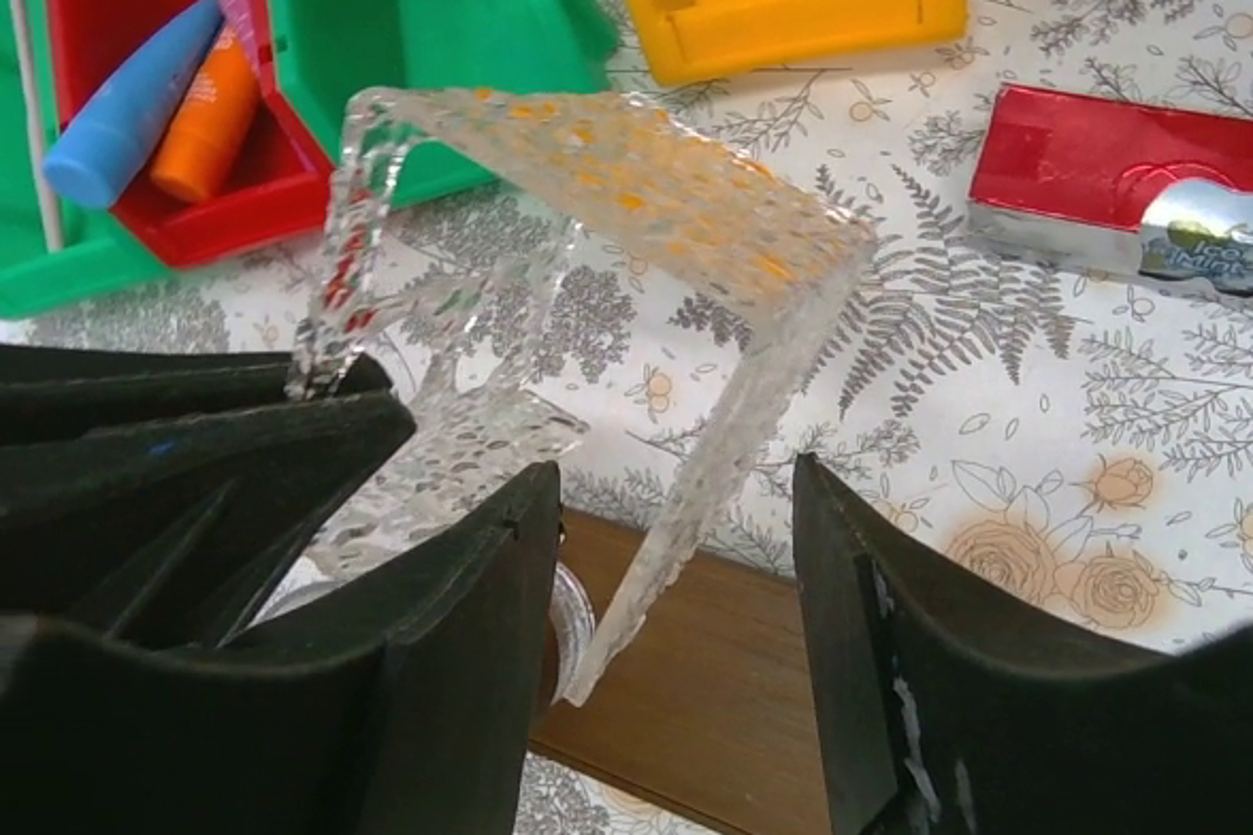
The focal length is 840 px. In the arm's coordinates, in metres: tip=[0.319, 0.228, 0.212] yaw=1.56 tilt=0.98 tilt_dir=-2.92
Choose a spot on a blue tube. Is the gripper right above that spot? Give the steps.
Blue tube: pixel (107, 143)
Spot straight below the gripper: (839, 454)
Gap right in the picture ≈ -0.291 m
Gap up in the picture ≈ 0.130 m
Picture right, in the arm's axes = (cos(yaw), sin(yaw)) = (cos(1.56), sin(1.56)) = (0.011, 1.000)
Picture up, in the arm's axes = (-sin(yaw), cos(yaw)) = (-1.000, 0.011)
Move = gap right × picture right + gap up × picture up = -0.291 × (0.011, 1.000) + 0.130 × (-1.000, 0.011) = (-0.133, -0.290) m
New position = tip + move = (0.319, 0.228) + (-0.133, -0.290) = (0.186, -0.062) m
Length of the move = √((-0.133)² + (-0.290)²) = 0.319 m
Lined up (within 0.02 m)? 0.319 ≥ 0.02, so no
